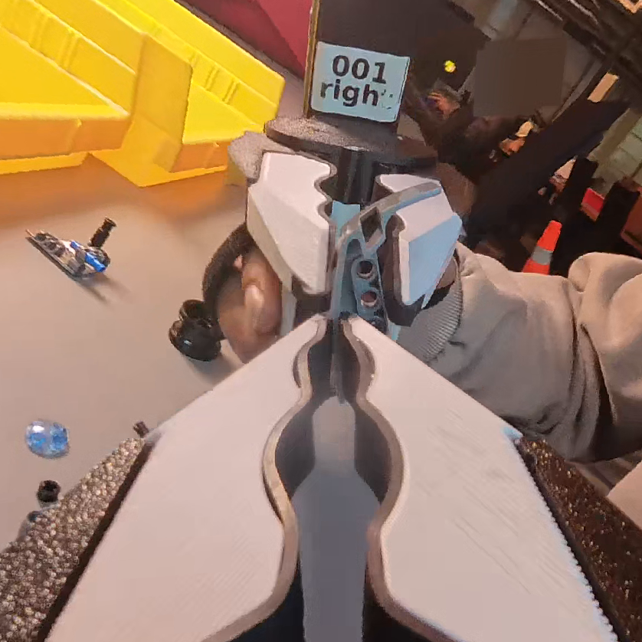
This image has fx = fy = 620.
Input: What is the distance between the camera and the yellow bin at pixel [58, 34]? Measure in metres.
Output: 0.455 m
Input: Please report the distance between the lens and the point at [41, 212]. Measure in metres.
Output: 0.391 m
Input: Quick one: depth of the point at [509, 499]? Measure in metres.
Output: 0.082 m
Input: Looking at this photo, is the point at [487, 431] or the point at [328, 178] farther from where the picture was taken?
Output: The point at [328, 178]
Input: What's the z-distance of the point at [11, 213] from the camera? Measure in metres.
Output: 0.372 m
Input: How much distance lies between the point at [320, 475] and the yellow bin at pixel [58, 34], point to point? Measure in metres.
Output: 0.355 m
